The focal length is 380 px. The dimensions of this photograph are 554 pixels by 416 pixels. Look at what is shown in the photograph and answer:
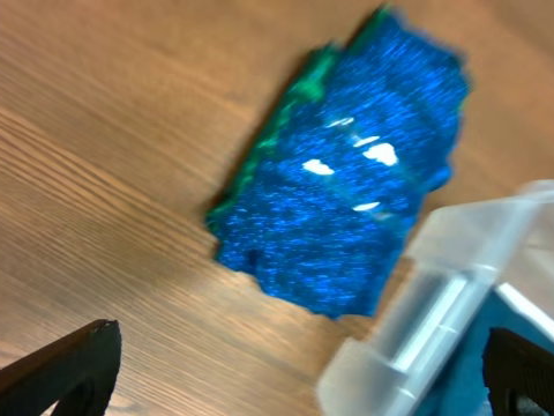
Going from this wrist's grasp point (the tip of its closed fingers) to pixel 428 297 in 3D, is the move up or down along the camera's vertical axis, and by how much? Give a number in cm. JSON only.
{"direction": "down", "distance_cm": 4.4}

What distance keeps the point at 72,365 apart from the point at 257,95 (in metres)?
0.311

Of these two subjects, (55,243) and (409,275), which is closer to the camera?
(55,243)

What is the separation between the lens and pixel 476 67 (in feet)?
1.302

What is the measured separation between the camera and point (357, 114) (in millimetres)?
324

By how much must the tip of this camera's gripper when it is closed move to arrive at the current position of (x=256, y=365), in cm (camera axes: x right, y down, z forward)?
(-2.4, 11.7, 26.4)

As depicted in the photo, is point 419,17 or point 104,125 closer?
point 104,125

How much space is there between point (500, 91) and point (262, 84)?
26.7 cm

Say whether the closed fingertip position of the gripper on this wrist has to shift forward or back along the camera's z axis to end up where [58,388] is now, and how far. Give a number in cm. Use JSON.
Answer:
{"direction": "back", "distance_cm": 1.9}

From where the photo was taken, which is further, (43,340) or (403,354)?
(43,340)

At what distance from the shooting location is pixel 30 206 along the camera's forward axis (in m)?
0.327

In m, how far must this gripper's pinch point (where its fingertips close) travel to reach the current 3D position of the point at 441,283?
0.241

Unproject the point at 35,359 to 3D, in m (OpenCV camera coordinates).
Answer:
(-0.046, 0.029, 0.073)

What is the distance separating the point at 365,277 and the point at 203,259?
0.491ft

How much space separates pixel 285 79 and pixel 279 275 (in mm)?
186

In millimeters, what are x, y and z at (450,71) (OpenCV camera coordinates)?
(165, -130, 346)

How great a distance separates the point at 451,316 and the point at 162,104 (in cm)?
29.3

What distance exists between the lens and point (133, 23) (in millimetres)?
338

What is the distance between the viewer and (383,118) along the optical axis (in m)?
0.328

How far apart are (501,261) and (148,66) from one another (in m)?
0.329

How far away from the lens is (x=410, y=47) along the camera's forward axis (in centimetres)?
34.0

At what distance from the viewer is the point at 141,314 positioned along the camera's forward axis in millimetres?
342

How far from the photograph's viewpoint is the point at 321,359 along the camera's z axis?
0.369 metres

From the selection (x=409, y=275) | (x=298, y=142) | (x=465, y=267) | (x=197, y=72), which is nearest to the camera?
(x=465, y=267)

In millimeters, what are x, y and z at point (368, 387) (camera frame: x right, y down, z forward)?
(74, 145, 296)

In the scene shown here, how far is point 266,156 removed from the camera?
1.051 feet

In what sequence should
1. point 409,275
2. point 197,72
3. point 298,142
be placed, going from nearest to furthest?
point 298,142 < point 197,72 < point 409,275
